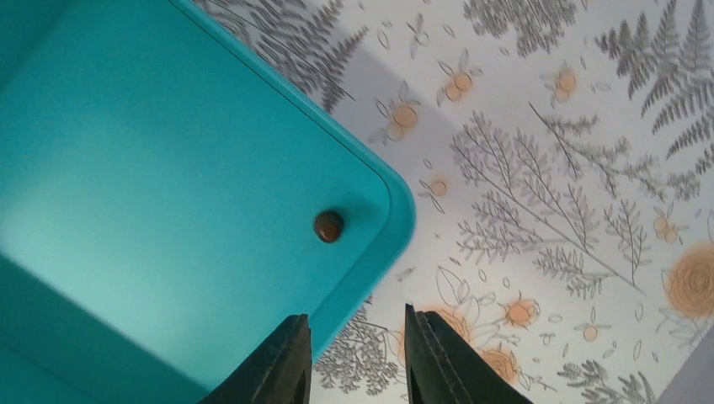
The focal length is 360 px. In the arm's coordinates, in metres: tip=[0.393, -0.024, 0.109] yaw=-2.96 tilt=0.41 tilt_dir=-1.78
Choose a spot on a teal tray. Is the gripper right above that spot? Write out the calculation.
Teal tray: pixel (177, 163)
Where the gripper would land: (337, 256)
Offset right in the picture ≈ -0.080 m
Offset up in the picture ≈ 0.050 m
Picture right, in the arm's axes = (cos(yaw), sin(yaw)) = (cos(-2.96), sin(-2.96)) = (-0.984, -0.181)
Picture up, in the arm's axes = (-sin(yaw), cos(yaw)) = (0.181, -0.984)
Move = offset right × picture right + offset up × picture up = -0.080 × (-0.984, -0.181) + 0.050 × (0.181, -0.984) = (0.088, -0.035) m
New position = tip + move = (0.393, -0.024) + (0.088, -0.035) = (0.481, -0.059) m
Distance to move = √(0.088² + (-0.035)²) = 0.095 m
Lined up (within 0.02 m)? 0.095 ≥ 0.02, so no
